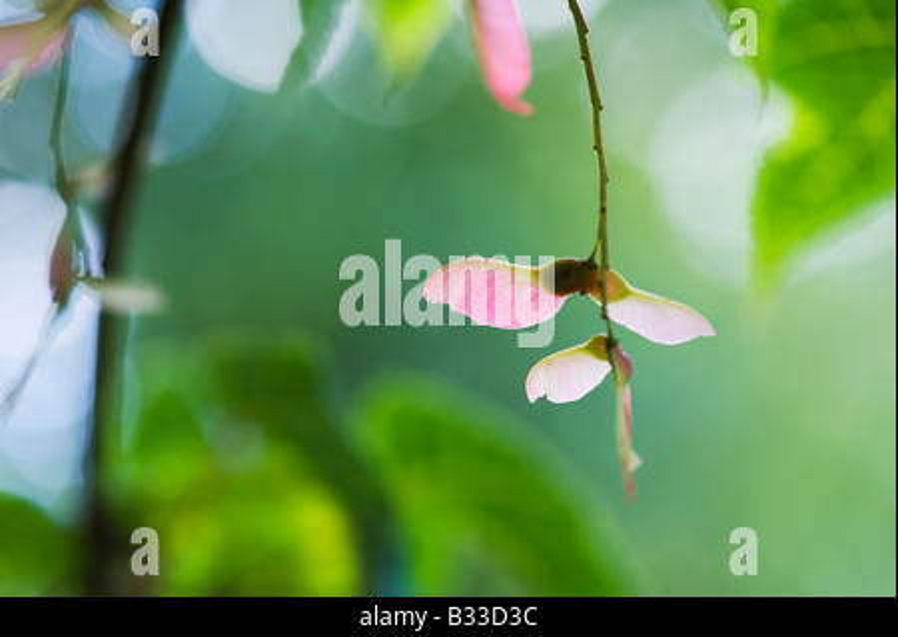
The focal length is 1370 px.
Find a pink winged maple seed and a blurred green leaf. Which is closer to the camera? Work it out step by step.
Pink winged maple seed: pixel (495, 292), depth ≈ 15.7 cm
Blurred green leaf: pixel (485, 500), depth ≈ 29.8 cm
Compare the depths: 15.7 < 29.8
Answer: pink winged maple seed
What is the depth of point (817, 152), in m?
0.221
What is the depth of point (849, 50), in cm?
22.4
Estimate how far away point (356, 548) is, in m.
0.278
